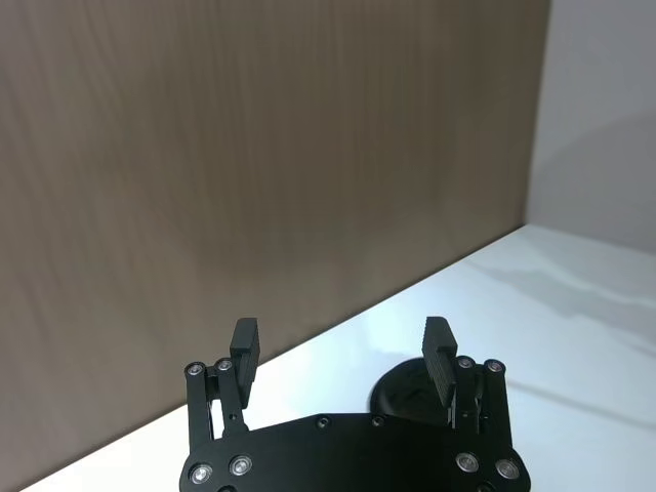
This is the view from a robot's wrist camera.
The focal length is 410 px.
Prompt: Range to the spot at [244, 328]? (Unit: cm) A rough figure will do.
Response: Approximately 18 centimeters.

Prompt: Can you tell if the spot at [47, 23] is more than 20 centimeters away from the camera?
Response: yes

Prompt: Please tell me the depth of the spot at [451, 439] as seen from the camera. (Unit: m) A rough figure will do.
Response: It's roughly 0.13 meters from the lens.

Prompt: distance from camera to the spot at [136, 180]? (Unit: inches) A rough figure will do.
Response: Close to 13 inches.

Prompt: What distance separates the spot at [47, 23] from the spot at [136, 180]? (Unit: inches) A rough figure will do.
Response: The distance is about 5 inches.

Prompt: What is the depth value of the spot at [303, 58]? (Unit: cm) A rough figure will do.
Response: Close to 39 centimeters.

